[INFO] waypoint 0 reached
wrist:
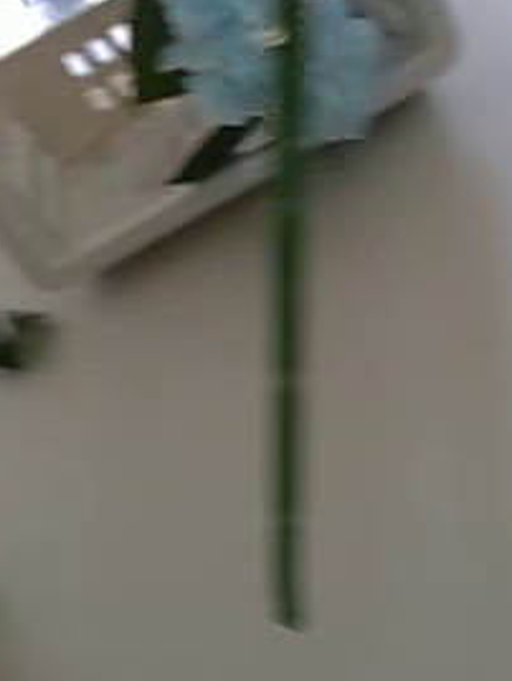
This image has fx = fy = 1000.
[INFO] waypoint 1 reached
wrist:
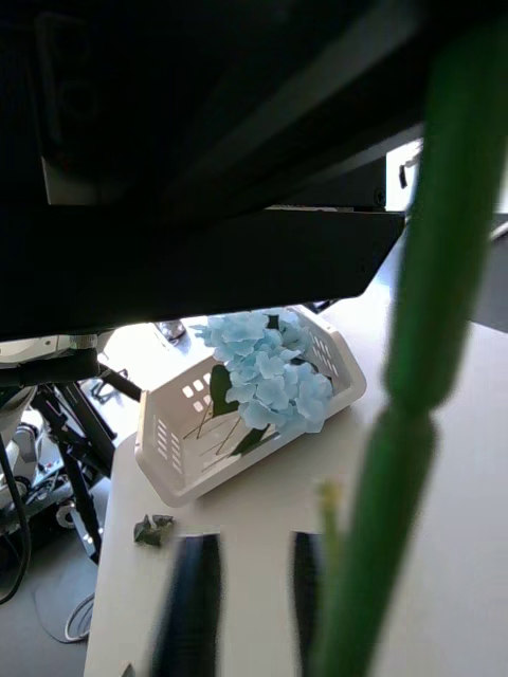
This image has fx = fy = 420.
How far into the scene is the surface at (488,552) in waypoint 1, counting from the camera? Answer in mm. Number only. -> 381
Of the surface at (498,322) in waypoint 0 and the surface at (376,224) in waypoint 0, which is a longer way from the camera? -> surface at (376,224) in waypoint 0
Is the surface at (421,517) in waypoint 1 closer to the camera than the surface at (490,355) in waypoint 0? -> yes
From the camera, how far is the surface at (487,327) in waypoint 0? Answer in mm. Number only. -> 547
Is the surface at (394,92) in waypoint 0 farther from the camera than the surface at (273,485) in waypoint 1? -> yes
